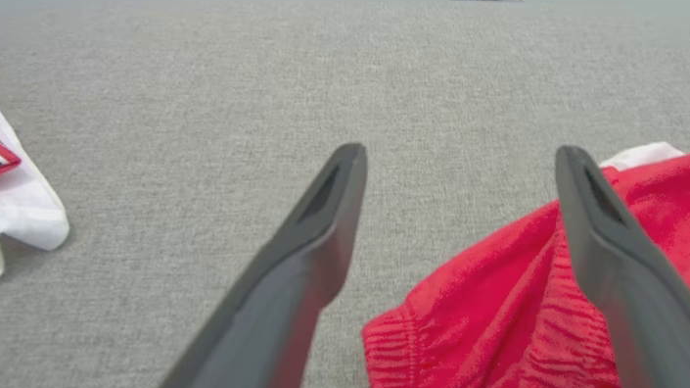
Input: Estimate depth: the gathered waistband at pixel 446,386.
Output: 14.4 cm
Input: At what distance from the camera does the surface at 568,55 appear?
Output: 29.0 cm
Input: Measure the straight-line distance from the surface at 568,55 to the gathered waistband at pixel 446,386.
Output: 23.9 cm
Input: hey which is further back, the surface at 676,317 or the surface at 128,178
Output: the surface at 128,178
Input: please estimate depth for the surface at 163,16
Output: 36.0 cm
